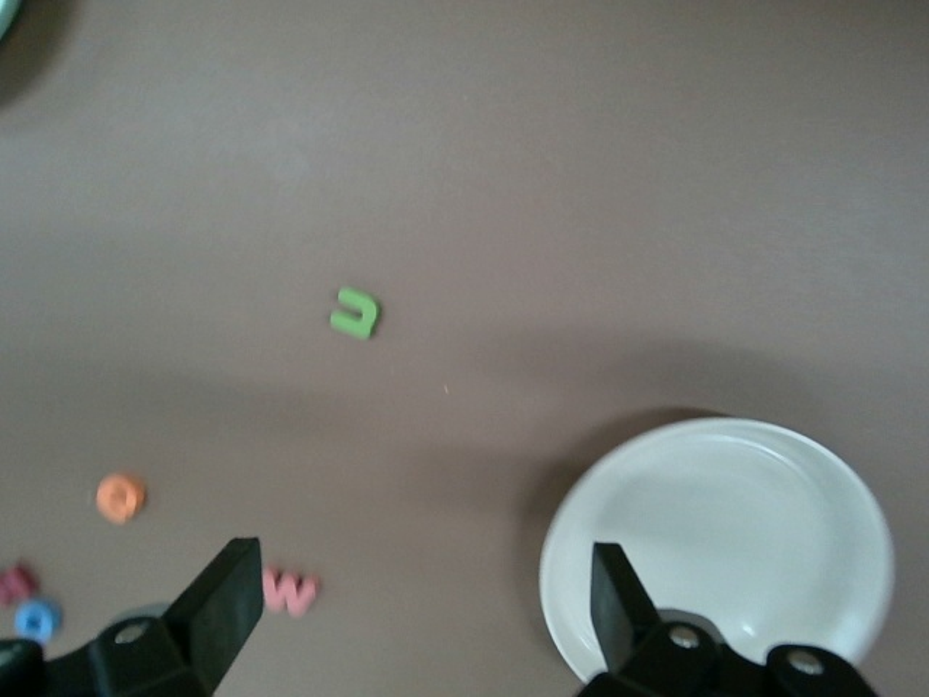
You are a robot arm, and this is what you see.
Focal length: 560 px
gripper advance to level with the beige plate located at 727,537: 7 in
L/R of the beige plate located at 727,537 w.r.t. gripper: right
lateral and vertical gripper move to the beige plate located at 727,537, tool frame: right 7 in; down 3 in
